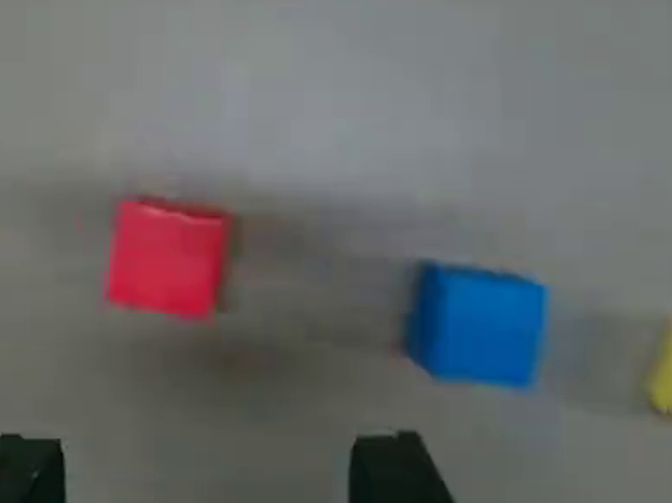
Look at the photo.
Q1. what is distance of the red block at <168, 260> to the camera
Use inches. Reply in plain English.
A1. The red block at <168, 260> sits about 12.3 inches away.

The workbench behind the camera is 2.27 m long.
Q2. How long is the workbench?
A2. 2.27 m long

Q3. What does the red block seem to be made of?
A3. It looks like it could be plastic or painted wood, but the blur makes it hard to tell.

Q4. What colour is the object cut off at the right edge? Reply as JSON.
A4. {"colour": "yellow"}

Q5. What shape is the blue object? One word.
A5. Cube

